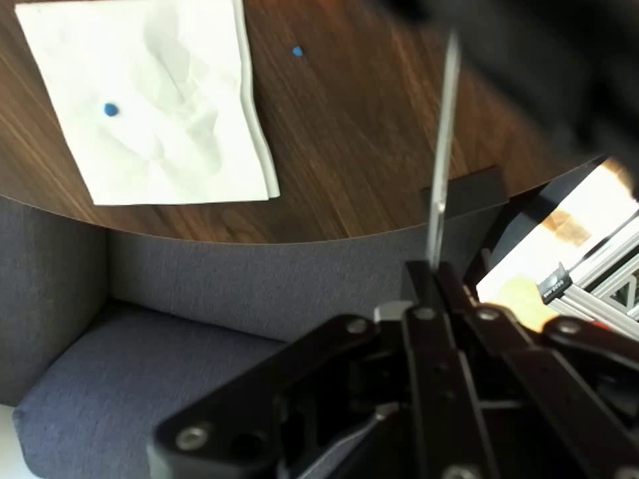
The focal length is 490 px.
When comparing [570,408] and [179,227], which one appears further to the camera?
[179,227]

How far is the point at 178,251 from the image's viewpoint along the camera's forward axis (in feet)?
3.746

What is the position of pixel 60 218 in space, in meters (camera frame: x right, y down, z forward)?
(-0.517, -0.042, 0.997)

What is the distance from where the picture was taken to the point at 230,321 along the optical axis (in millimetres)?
1251

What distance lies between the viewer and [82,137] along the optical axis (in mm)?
301

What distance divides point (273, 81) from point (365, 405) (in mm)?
201

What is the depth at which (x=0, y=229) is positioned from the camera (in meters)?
0.953

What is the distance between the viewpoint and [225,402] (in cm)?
9.4

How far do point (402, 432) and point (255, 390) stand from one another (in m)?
0.030

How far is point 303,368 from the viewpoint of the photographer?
0.342ft

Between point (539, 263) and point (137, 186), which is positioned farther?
point (539, 263)

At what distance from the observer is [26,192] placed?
1.087 feet

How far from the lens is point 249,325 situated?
1.254 meters

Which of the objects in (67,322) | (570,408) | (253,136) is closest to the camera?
(570,408)

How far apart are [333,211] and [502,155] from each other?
0.107 m

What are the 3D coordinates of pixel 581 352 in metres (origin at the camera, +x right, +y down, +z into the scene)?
(0.060, 0.026, 0.110)

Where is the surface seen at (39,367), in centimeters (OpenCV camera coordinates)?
(-66.0, 30.3, 117.9)

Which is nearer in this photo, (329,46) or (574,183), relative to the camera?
(329,46)

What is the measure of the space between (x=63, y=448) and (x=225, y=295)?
0.482 metres

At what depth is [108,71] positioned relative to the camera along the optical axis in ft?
0.906

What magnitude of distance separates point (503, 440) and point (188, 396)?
1143 millimetres

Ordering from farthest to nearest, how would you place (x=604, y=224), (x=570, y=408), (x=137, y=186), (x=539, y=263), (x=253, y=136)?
(x=539, y=263) > (x=604, y=224) > (x=137, y=186) > (x=253, y=136) > (x=570, y=408)

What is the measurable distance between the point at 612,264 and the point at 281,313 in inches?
33.93
